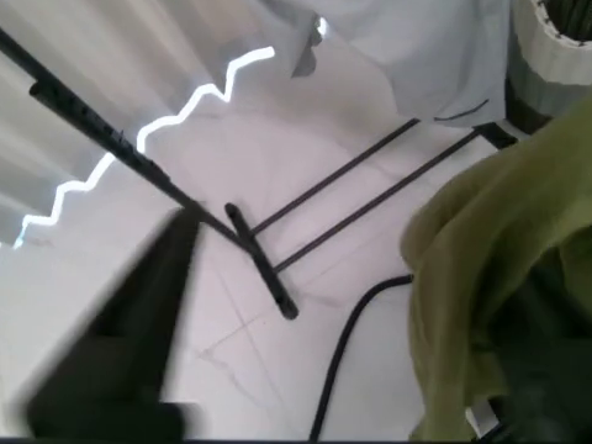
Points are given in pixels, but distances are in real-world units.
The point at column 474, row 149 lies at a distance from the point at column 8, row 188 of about 148 cm.
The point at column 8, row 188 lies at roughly 133 cm from the camera.
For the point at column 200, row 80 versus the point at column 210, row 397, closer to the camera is the point at column 210, row 397.
